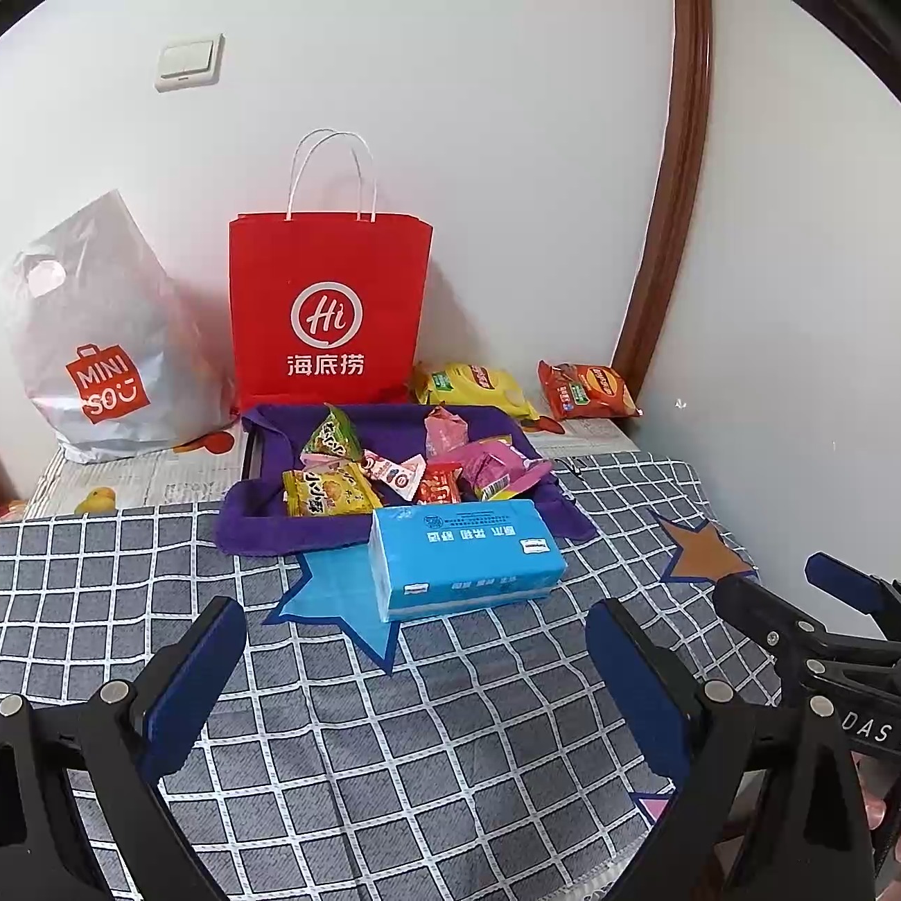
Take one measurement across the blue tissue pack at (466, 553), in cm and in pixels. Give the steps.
Actual span ≈ 9.2 cm
Opposite edges: (459, 503), (474, 608)
Span in pixels = √((474 - 459)² + (608 - 503)²) = 106 px
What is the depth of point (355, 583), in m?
0.368
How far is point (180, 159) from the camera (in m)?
0.371
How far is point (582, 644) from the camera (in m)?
0.344
